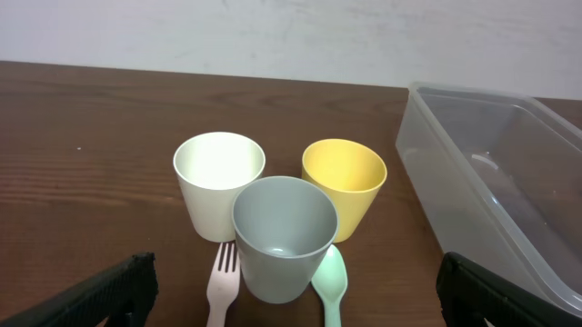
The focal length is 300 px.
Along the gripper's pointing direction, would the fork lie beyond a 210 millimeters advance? no
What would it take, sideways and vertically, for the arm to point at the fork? left 59 millimeters / down 129 millimeters
